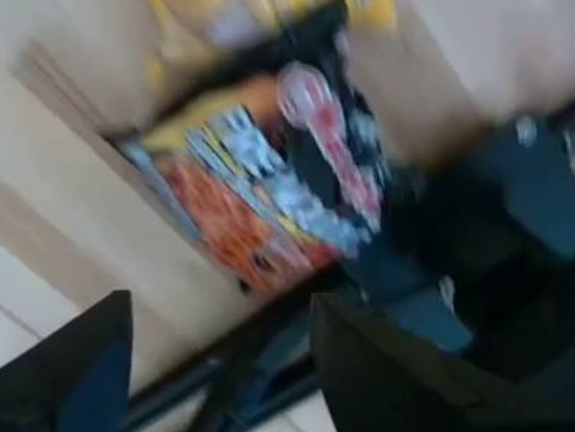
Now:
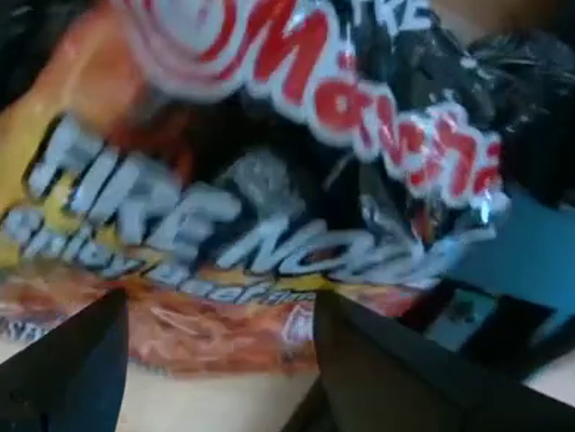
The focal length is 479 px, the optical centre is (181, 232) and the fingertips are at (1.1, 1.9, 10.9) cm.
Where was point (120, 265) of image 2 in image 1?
[223, 171]
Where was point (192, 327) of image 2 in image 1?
[227, 220]
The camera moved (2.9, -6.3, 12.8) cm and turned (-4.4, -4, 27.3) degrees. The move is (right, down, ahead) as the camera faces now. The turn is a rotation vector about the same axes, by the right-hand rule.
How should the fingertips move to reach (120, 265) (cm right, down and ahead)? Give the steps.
Same point in image 1: (223, 171)
Lens distortion: small
With the camera's turn undone = (223, 171) rotated by (4.4, 4, -27.3) degrees = (214, 113)
Disparity in y = 113 - 265 = -152 px
Pixels from centre = 113 - 232 = -119 px
Depth = (focal length × move down - pixels from centre × move ahead) / disparity = (479 × (-6.3) - (-119) × 12.8) / (-152) = (-3017.7 - (-1523.2)) / (-152) = -1494.5 / (-152) = 9.8 cm
Right of the camera = (x - centre x) × depth / focal length = (120 - 181) × 9.8 / 479 = -1.2 cm
Down from the camera = (y - centre y) × depth / focal length = (265 - 232) × 9.8 / 479 = 0.7 cm
From the fingertips = (right, down, depth) - fingertips = (-1.2, 0.7, 9.8) - (1.1, 1.9, 10.9) = (-2.3, -1.2, -1.1) cm
Between the fingers? maybe
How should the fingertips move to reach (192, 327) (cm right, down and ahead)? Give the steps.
Same point in image 1: (227, 220)
Lens distortion: small
With the camera's turn undone = (227, 220) rotated by (4.4, 4, -27.3) degrees = (241, 156)
Disparity in y = 156 - 327 = -171 px
Pixels from centre = 156 - 232 = -76 px
Depth = (focal length × move down - pixels from centre × move ahead) / disparity = (479 × (-6.3) - (-76) × 12.8) / (-171) = (-3017.7 - (-972.8)) / (-171) = -2044.9 / (-171) = 12.0 cm
Right of the camera = (x - centre x) × depth / focal length = (192 - 181) × 12.0 / 479 = 0.3 cm
Down from the camera = (y - centre y) × depth / focal length = (327 - 232) × 12.0 / 479 = 2.4 cm
From the fingertips = (right, down, depth) - fingertips = (0.3, 2.4, 12.0) - (1.1, 1.9, 10.9) = (-0.8, 0.5, 1.1) cm
Between the fingers? maybe
